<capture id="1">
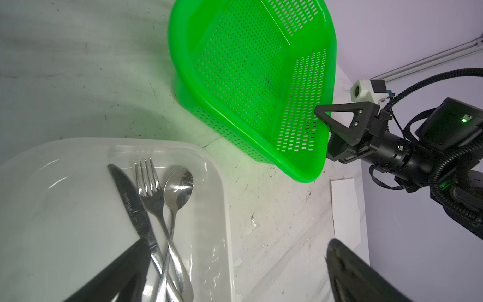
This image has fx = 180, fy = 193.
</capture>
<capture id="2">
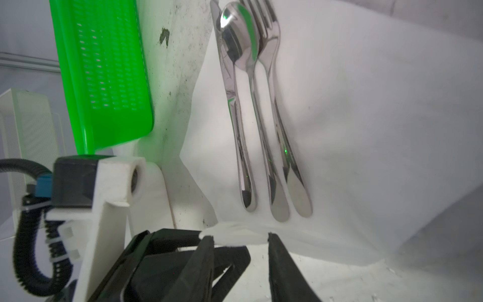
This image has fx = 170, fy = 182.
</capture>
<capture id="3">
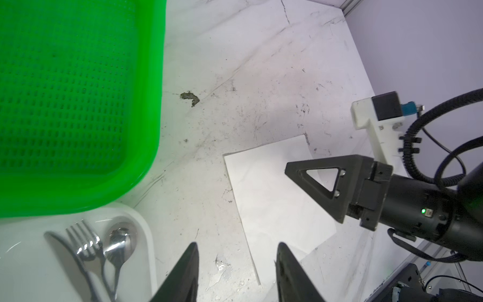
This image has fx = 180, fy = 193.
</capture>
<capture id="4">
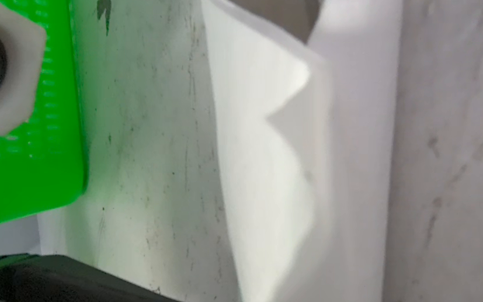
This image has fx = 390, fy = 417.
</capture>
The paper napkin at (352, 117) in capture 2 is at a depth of ten centimetres.
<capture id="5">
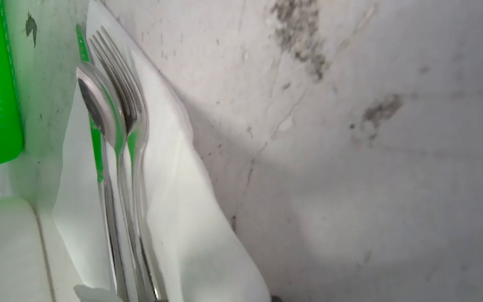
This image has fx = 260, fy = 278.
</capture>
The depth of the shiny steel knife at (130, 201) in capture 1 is eighteen centimetres.
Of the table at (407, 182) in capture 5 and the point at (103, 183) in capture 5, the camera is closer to the table at (407, 182) in capture 5.
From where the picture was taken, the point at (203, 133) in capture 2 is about twenty centimetres away.
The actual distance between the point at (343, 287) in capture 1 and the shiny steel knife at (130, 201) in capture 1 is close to nineteen centimetres.
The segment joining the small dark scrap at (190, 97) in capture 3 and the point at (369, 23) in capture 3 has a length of sixty-seven centimetres.
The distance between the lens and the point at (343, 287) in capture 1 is eight centimetres.
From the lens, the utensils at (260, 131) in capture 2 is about fourteen centimetres away.
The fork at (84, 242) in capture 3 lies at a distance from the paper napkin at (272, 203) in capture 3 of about twenty-six centimetres.
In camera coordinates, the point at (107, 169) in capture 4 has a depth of twenty-nine centimetres.
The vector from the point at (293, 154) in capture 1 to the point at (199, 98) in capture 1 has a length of nineteen centimetres.
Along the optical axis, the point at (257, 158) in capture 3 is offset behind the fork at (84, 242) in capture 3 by thirteen centimetres.
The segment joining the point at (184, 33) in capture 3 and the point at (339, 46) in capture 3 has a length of forty-seven centimetres.
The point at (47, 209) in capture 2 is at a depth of twelve centimetres.
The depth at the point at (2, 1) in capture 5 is twenty-five centimetres.
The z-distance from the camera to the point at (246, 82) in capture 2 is fifteen centimetres.
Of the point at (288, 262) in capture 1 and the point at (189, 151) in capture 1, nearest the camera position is the point at (189, 151) in capture 1.
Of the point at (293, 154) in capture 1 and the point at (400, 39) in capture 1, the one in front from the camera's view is the point at (293, 154) in capture 1.
